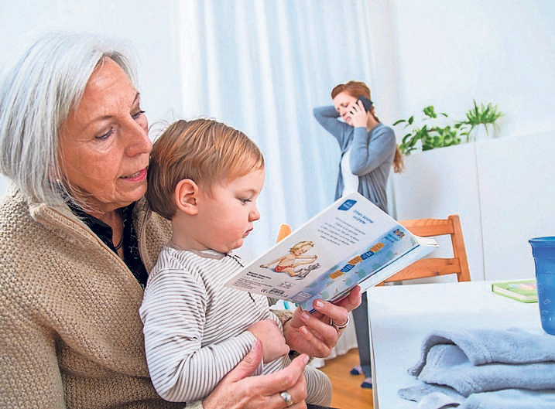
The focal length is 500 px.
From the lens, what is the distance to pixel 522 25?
284 cm

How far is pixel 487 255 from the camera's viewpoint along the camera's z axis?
2689 mm

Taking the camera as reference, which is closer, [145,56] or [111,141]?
[111,141]

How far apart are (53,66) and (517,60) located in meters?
2.80

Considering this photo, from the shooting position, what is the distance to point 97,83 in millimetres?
800

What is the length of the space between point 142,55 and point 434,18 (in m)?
2.04

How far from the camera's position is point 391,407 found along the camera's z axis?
59cm

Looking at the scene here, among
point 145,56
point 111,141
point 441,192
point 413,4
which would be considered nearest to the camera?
point 111,141

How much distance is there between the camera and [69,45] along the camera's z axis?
2.63ft

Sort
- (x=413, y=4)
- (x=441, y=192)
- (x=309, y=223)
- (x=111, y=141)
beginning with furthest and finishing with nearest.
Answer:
(x=413, y=4)
(x=441, y=192)
(x=111, y=141)
(x=309, y=223)

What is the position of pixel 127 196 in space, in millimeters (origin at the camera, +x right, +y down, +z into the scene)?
(-255, -13, 851)

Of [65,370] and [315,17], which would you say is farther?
[315,17]

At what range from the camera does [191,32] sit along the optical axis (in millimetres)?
2447

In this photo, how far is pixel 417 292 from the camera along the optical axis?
50.8 inches

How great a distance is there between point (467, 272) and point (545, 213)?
0.96 metres

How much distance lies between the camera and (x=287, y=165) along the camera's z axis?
9.45ft

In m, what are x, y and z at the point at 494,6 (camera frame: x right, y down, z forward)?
(1.29, -1.18, 2.98)

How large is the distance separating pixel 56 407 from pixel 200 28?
208 centimetres

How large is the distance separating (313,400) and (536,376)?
0.55 metres

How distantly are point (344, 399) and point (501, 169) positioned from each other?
4.63ft

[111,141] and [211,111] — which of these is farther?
[211,111]

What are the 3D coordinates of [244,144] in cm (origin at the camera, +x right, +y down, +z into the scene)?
(-6, -11, 90)

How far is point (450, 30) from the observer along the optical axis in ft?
10.6
